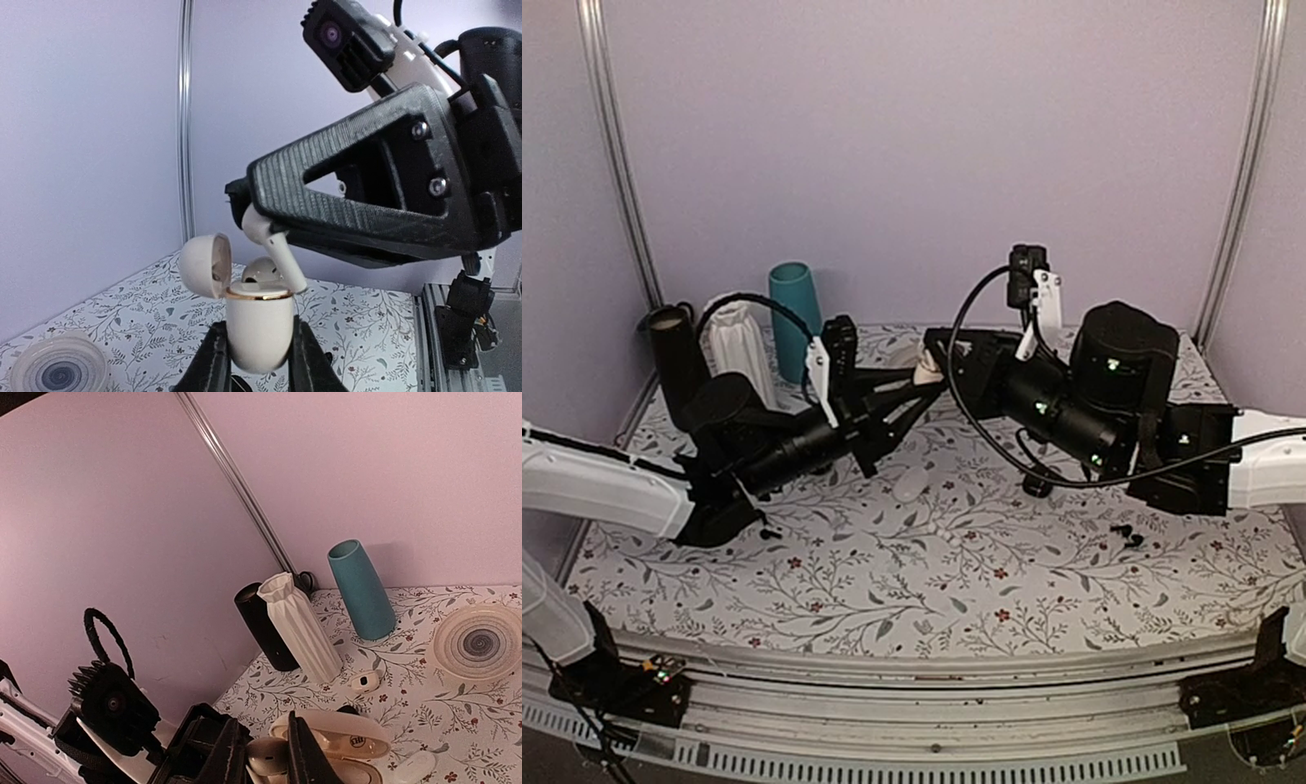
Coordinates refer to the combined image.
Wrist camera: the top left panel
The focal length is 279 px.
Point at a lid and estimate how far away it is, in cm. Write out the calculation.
Position in the image: (204, 263)
Edges: (205, 235), (205, 297)
Span in the image = 297 - 235 = 62 px
Actual span ~ 2.0 cm
Depth = focal length * actual span / span in the image = 279 * 2.0 / 62 = 9.0 cm
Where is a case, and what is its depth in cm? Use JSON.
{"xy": [258, 327], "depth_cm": 7.5}
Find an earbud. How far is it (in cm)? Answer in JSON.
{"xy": [274, 247], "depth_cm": 7.8}
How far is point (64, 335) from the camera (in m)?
0.399
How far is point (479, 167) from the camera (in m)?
0.081
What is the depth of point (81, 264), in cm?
54.5
